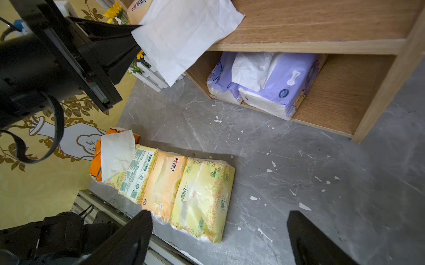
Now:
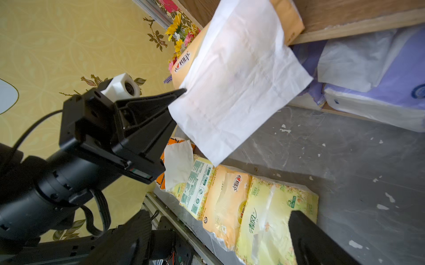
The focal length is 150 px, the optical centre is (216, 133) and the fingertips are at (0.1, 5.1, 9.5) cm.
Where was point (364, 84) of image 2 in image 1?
[256, 86]
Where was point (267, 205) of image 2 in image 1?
[196, 178]
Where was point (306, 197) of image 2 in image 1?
[224, 168]
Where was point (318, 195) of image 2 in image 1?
[235, 168]
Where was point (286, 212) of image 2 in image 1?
[209, 181]
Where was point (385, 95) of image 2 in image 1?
[267, 95]
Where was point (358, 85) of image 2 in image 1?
[253, 86]
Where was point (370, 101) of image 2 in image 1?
[260, 98]
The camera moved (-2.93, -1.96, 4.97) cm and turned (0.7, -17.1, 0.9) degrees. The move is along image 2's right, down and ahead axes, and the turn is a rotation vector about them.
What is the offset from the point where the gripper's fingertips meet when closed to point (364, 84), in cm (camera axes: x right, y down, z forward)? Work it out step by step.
Match in image 1: (256, 86)
Lens distortion: small
With the camera's turn undone = (256, 86) rotated by (-0.7, 17.1, -0.9) degrees = (309, 81)
Shift in x = 309 - 364 = -55 px
Pixels from centre = 309 - 216 = 93 px
Depth = (focal length · move right - pixels from centre · move ahead) / shift = (150 · (-2.93) - 93 · 4.97) / (-55) = (-439.5 - 462.21) / (-55) = -901.71 / (-55) = 16.4 cm
Right of the camera ≈ 16.3 cm
Down from the camera ≈ -5.0 cm
From the fingertips = (right, down, depth) - fingertips = (16.3, -5.0, 16.4) - (0.1, 5.1, 9.5) = (16.2, -10.1, 6.9) cm
Is that point where the fingertips would close? no
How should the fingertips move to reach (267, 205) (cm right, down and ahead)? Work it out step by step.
Match in image 1: (196, 178)
Lens distortion: small
With the camera's turn undone = (196, 178) rotated by (-0.7, 17.1, -0.9) degrees = (242, 180)
Shift in x = 242 - 267 = -25 px
Pixels from centre = 242 - 216 = 26 px
Depth = (focal length · move right - pixels from centre · move ahead) / shift = (150 · (-2.93) - 26 · 4.97) / (-25) = (-439.5 - 129.22) / (-25) = -568.72 / (-25) = 22.7 cm
Right of the camera ≈ 7.7 cm
Down from the camera ≈ 10.3 cm
From the fingertips = (right, down, depth) - fingertips = (7.7, 10.3, 22.7) - (0.1, 5.1, 9.5) = (7.6, 5.2, 13.2) cm
Is that point where the fingertips would close? no
